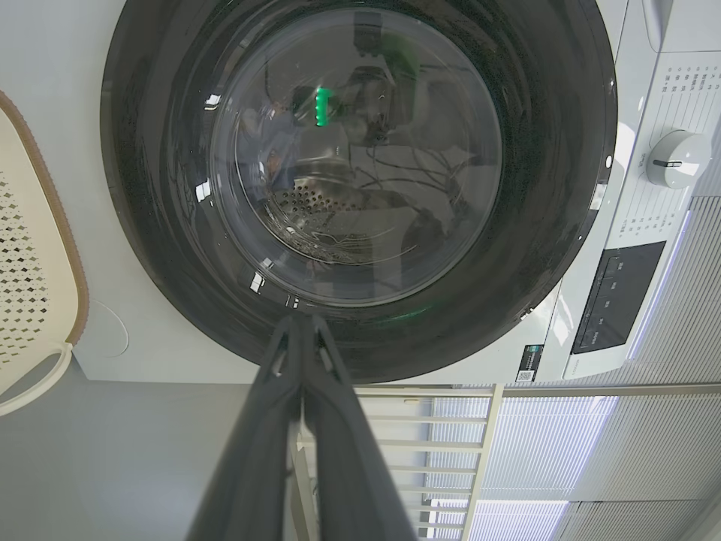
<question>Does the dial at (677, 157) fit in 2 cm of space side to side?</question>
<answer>Nope.</answer>
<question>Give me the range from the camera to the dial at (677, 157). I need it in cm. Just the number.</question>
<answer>29.3</answer>
